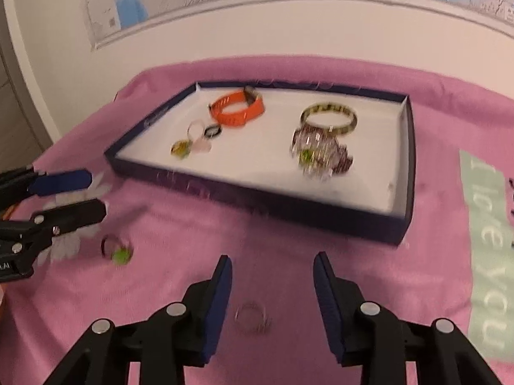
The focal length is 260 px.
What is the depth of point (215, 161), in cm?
24.9
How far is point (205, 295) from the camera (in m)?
0.087
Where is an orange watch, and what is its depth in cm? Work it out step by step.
Location: (247, 95)
Edges: (214, 119), (262, 98)
Size in pixels = √((262 − 214)² + (119 − 98)²) = 52 px
True size ≈ 6.2 cm
Distance = focal length × true size / size in pixels = 260 × 6.2 / 52 = 31.0 cm
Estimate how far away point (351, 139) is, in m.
0.246
